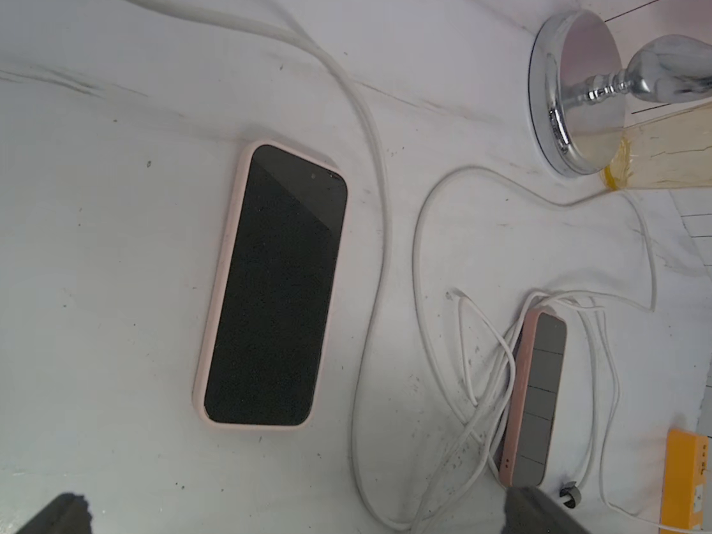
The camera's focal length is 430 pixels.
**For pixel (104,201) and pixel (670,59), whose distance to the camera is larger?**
Of the two, pixel (104,201) and pixel (670,59), the farther is pixel (670,59).

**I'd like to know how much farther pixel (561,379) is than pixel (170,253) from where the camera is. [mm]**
Pixel (561,379) is more remote from the camera than pixel (170,253) by 241 millimeters.

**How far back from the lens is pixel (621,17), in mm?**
The estimated depth of pixel (621,17) from the camera is 507 millimeters.

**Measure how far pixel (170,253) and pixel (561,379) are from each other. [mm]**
Between pixel (170,253) and pixel (561,379), the distance is 387 millimeters.

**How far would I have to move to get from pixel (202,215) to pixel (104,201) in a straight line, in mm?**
distance from pixel (202,215) to pixel (104,201) is roughly 50 millimeters

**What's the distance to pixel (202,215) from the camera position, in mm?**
The distance between the lens and pixel (202,215) is 221 millimeters.

